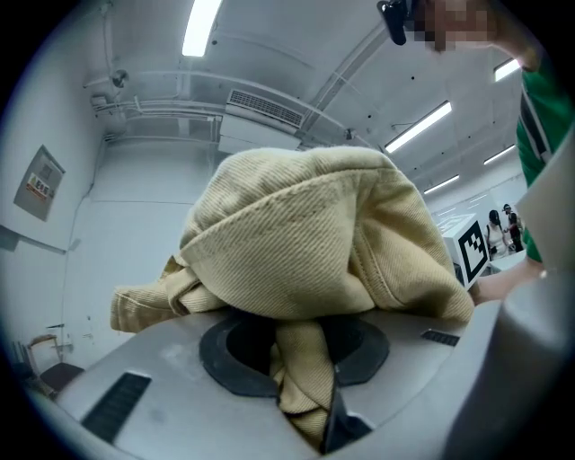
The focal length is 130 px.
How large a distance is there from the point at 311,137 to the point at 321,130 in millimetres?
460

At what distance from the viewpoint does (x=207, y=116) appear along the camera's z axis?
1194 mm

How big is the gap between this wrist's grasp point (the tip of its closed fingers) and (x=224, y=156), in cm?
210.2

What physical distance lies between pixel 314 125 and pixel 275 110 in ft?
3.405

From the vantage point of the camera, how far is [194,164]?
1433 millimetres

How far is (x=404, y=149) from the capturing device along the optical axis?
2433mm

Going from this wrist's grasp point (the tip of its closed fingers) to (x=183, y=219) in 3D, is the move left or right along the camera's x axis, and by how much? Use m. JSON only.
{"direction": "left", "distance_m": 1.142}

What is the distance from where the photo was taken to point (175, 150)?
1331 mm

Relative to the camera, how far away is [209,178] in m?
1.478

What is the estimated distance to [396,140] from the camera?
4.653ft

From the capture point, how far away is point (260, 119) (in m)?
1.232

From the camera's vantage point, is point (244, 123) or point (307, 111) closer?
point (244, 123)

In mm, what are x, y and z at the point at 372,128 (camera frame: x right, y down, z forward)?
(1551, -1892, 1970)

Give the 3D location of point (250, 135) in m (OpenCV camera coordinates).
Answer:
(-0.459, -1.090, 1.352)

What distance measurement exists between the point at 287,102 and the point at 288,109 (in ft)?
1.009

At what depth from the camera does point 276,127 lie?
4.469 ft

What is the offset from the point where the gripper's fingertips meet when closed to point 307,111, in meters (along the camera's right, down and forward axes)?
(0.233, -1.647, 1.380)

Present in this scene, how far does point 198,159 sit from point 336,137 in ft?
7.697

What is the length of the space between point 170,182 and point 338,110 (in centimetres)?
262.4

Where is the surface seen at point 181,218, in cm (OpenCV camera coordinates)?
(-115.4, -11.2, 122.4)

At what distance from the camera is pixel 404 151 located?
2.486 metres

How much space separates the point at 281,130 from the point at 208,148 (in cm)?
102.7

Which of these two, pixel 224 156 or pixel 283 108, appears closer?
pixel 283 108
